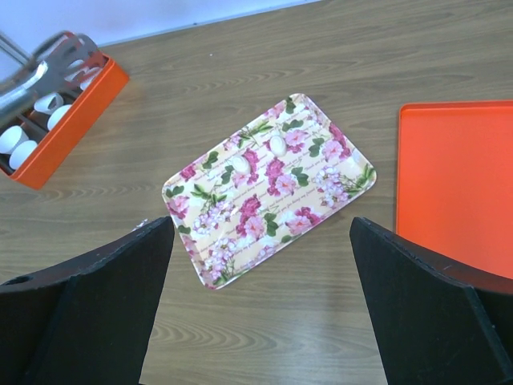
Question: Considering only the image's vertical axis, to reach the orange box located at x=58, y=143, which way does the pink-flowered tray located at x=234, y=218 need to move? Answer in JSON.
Answer: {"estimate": "up"}

Question: To end up at the orange box located at x=58, y=143, should the orange tray located at x=454, y=154 be nudged left or right? Answer in JSON.
Answer: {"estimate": "left"}

Question: left or right: which way does the pink-flowered tray located at x=234, y=218 go to reach the orange tray located at x=454, y=154? Answer in JSON.
Answer: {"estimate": "right"}

Question: From the pink-flowered tray located at x=234, y=218, which vertical direction in the image leads to the orange tray located at x=454, y=154? Say up or down. Answer in JSON.
Answer: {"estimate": "up"}

Question: depth check: moving the orange box located at x=58, y=143 to the orange tray located at x=454, y=154, does it go closer to the camera or farther from it? Answer in JSON.
Answer: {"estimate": "closer"}

